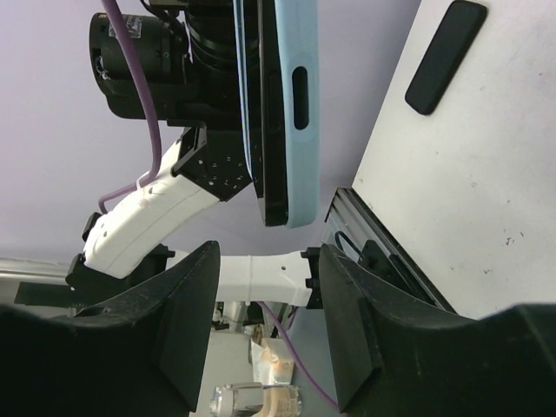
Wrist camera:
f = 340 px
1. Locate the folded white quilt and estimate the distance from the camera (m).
I can't answer that: there isn't a folded white quilt in the photo.
